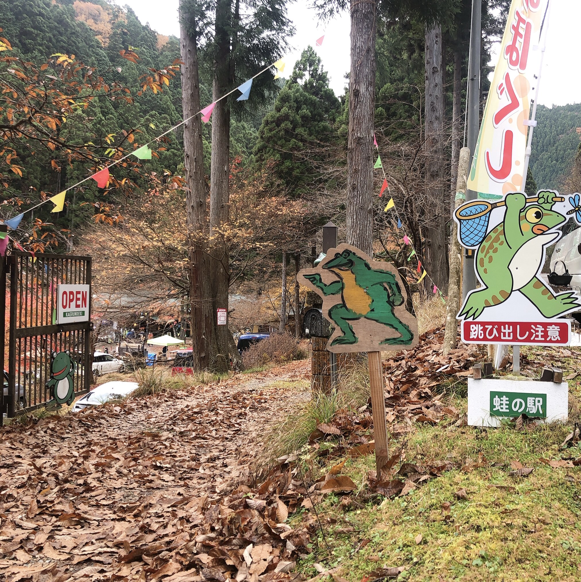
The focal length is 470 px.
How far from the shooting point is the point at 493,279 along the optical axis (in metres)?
3.89

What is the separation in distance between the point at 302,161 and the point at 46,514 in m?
21.3

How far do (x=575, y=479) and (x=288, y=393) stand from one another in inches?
246

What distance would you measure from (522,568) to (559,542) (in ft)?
0.92

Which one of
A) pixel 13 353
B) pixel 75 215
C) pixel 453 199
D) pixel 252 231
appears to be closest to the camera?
pixel 13 353

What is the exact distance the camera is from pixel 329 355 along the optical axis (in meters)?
5.88

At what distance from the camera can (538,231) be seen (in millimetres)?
3830

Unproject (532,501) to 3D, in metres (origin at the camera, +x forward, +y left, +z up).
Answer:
(2.48, -1.28, -1.11)

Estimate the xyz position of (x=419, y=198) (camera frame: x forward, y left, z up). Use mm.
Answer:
(12789, -3526, 2522)

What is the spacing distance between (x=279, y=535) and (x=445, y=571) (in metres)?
0.94

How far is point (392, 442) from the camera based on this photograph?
11.7 ft

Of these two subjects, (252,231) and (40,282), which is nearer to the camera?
(40,282)

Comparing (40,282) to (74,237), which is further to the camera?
(74,237)

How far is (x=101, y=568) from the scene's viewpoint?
9.16 feet

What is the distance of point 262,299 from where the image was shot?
28172mm

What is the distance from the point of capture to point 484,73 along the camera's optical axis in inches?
723

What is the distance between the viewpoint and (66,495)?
156 inches

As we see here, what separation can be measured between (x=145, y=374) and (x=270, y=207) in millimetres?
11856

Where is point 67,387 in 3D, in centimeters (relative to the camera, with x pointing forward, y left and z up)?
(660, 314, -136)

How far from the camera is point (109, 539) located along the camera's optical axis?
3.19m

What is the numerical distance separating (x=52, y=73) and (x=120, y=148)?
15.6m

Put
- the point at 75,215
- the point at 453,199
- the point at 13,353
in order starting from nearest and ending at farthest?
the point at 13,353 < the point at 453,199 < the point at 75,215

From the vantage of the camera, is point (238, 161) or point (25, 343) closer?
point (25, 343)
